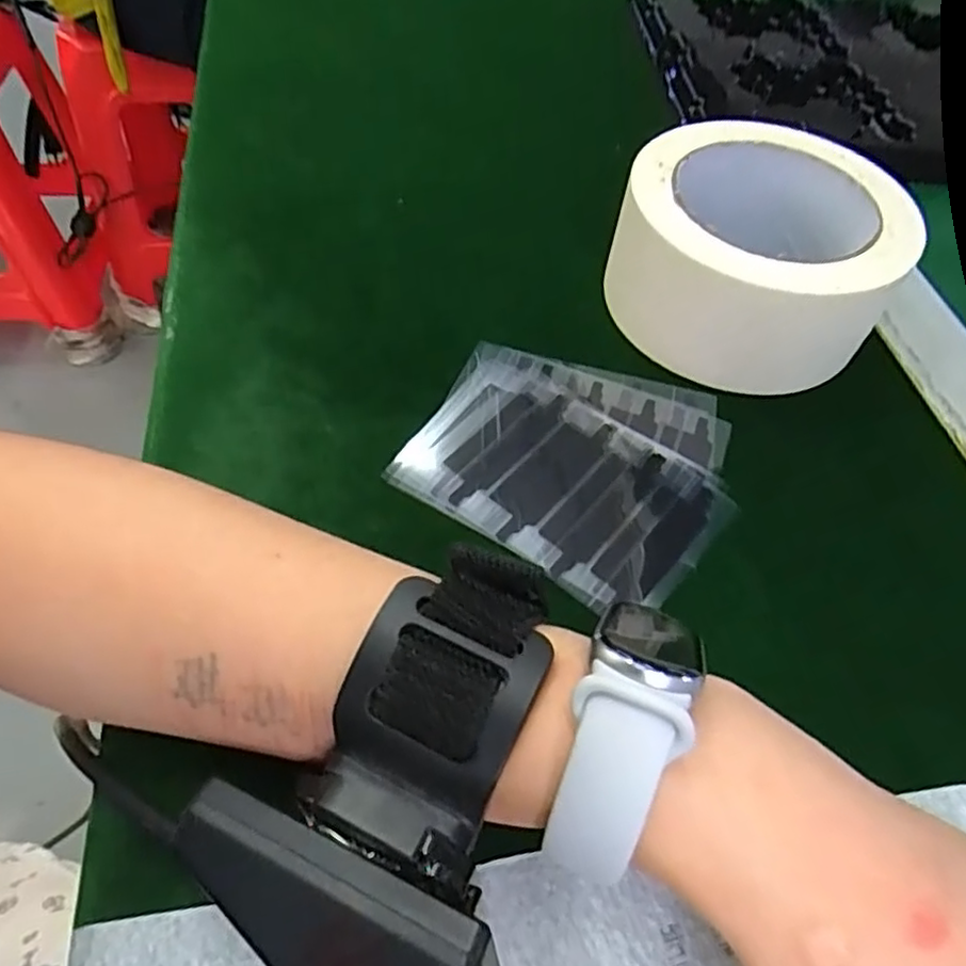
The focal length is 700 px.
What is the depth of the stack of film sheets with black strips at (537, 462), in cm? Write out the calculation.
Opposite edges: (456, 377), (714, 538)
Actual size ≈ 11.3 cm
Size in the image = √((714 - 456)² + (538 - 377)²) = 304 px
Distance = focal length × actual size / size in the image = 700 × 11.3 / 304 = 26.0 cm
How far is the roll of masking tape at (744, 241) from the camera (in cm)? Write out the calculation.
Opposite edges: (608, 251), (924, 251)
Actual size ≈ 13.2 cm
Size in the image = 924 - 608 = 316 px
Distance = focal length × actual size / size in the image = 700 × 13.2 / 316 = 29.2 cm
